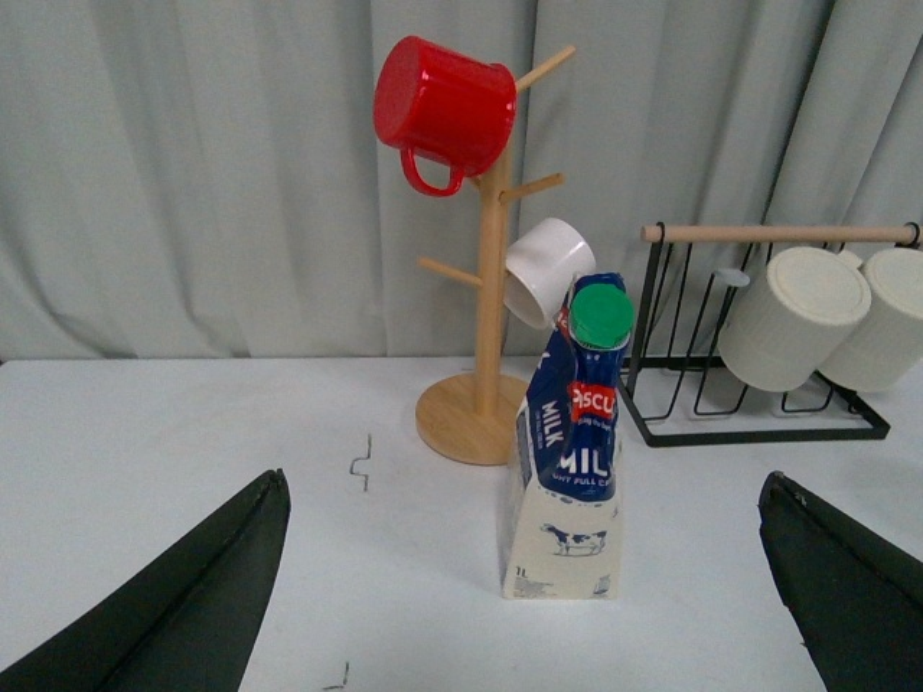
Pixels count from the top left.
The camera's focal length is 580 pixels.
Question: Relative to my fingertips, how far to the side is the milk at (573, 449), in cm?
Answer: Right: 4.7cm.

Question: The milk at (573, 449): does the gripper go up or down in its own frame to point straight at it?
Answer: Down.

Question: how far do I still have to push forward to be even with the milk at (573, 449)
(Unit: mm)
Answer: About 149mm.

